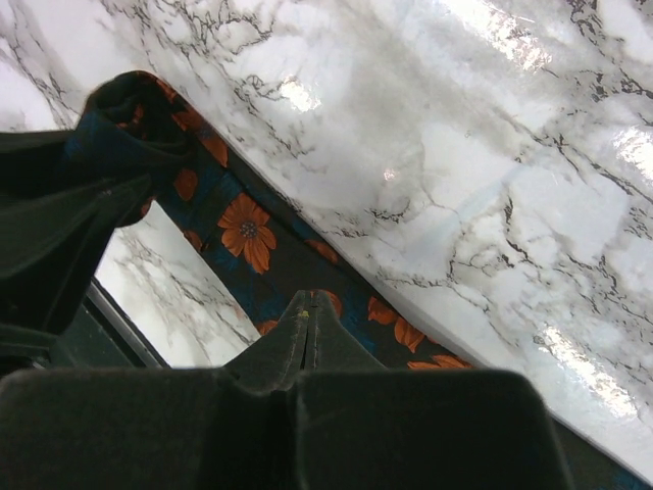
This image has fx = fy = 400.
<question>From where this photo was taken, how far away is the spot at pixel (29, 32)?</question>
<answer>10.0 inches.</answer>
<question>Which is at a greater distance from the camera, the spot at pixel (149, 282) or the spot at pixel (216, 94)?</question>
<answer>The spot at pixel (149, 282).</answer>
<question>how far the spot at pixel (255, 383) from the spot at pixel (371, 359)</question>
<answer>1.1 inches.</answer>
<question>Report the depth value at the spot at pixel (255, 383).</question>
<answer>2.8 inches.</answer>
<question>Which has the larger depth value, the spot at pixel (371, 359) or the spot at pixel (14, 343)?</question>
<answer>The spot at pixel (14, 343).</answer>
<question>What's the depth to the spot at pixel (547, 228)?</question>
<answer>6.1 inches.</answer>
